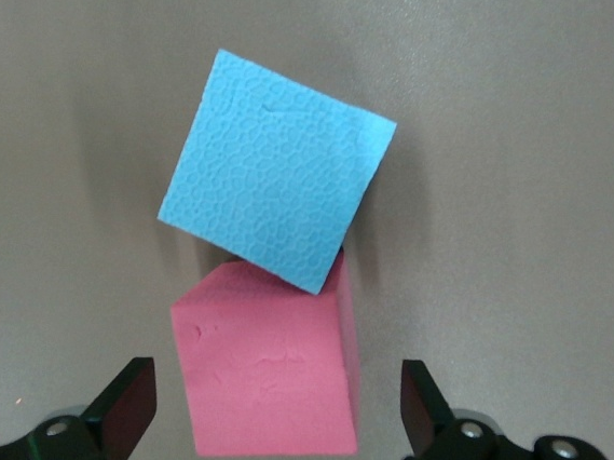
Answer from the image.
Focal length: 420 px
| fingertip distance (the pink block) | 2.9 centimetres. |
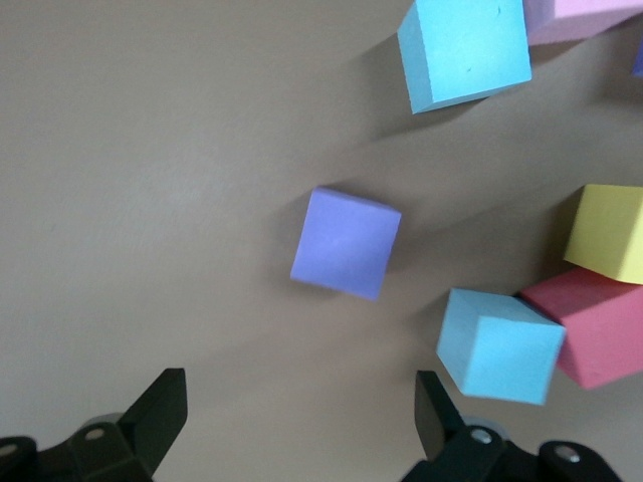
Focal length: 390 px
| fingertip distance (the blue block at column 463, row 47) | 21.3 centimetres. |
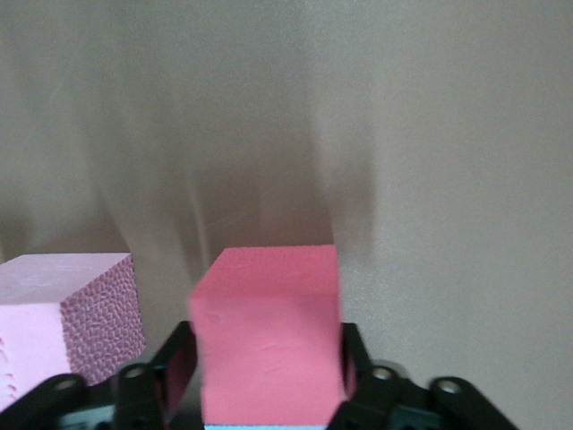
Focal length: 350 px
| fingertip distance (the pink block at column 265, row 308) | 4.9 centimetres. |
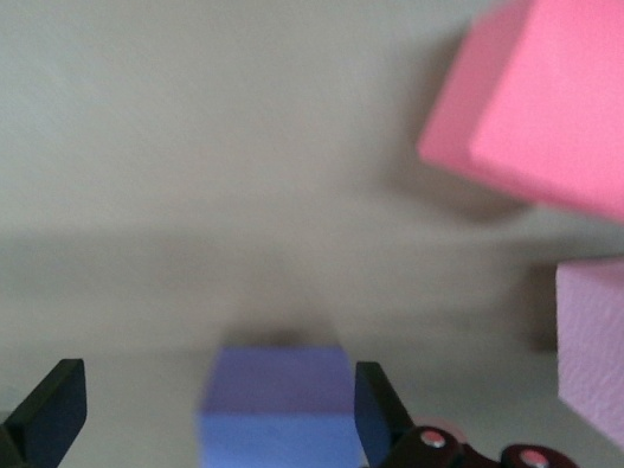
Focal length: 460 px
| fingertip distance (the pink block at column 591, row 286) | 14.7 centimetres. |
